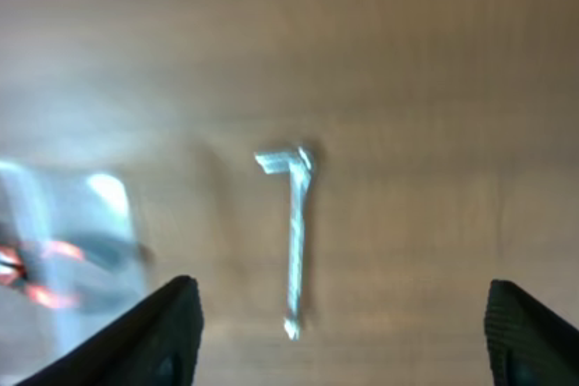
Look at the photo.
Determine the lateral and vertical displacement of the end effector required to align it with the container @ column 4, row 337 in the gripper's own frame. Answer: Left: 25.5 centimeters, down: 20.9 centimeters.
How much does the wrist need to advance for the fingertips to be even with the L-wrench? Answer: 20.7 centimeters.
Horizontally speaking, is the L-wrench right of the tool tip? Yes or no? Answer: No.
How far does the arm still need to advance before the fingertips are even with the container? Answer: 16.9 centimeters.
